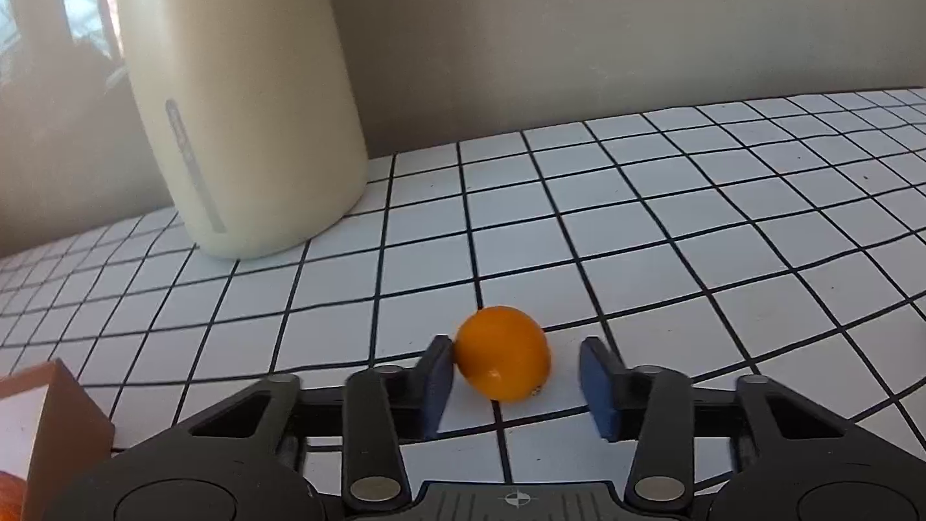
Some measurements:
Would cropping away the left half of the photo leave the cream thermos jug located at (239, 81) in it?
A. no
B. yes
A
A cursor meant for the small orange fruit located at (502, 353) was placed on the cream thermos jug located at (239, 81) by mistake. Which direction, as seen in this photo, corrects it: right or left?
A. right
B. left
A
